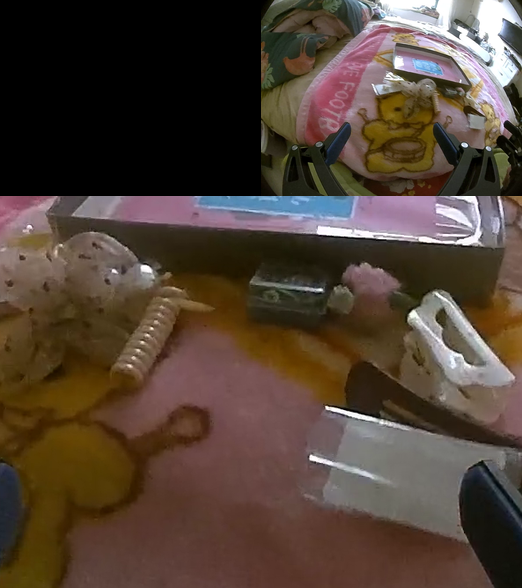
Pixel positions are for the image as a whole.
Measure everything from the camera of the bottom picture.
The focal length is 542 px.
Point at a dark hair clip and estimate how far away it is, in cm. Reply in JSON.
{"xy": [388, 395], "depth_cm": 22.9}
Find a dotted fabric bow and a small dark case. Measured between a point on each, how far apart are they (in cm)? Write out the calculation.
Dotted fabric bow: at (62, 291), depth ~ 29.2 cm
Small dark case: at (287, 291), depth ~ 29.2 cm
Difference across the image ~ 12.5 cm
Depth difference = 29.2 - 29.2 = 0.0 cm
Total distance = sqrt(difference across the image**2 + depth difference**2) = sqrt(12.5**2 + 0.0**2) = 12.5 cm
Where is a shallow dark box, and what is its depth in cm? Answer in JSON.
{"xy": [281, 247], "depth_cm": 31.5}
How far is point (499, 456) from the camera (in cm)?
19.5
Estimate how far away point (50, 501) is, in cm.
24.0
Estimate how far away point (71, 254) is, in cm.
29.3
